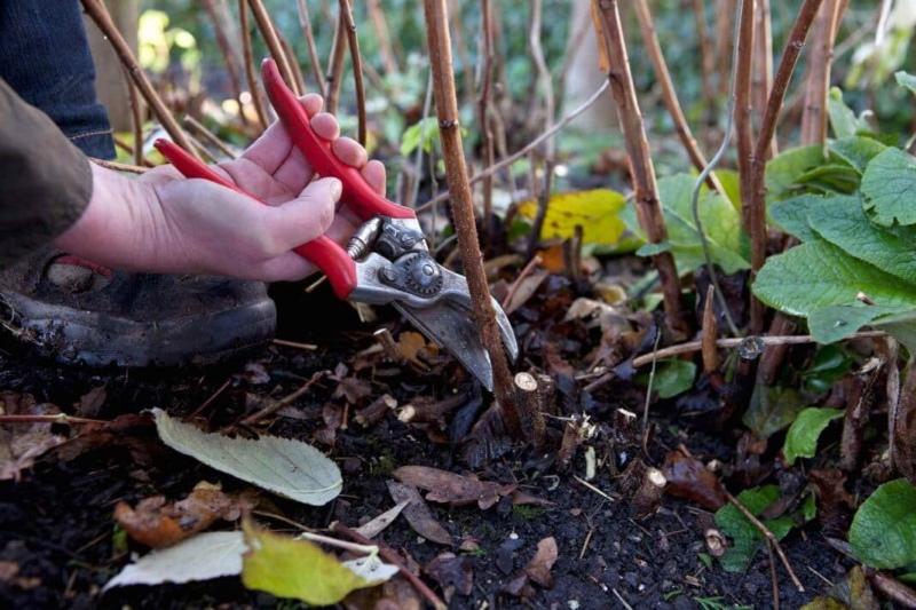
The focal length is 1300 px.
the dry brown leaf at (178, 515)/the twig at (737, 342) farther from lens ... The twig.
the pruning shears max extent ... 21.0 cm.
estimated width of the pruning shears ... 6.2 cm.
the red handle at (309, 252) longest dimension ... 12.8 cm.
the twig at (737, 342) len ... 15.7 cm.
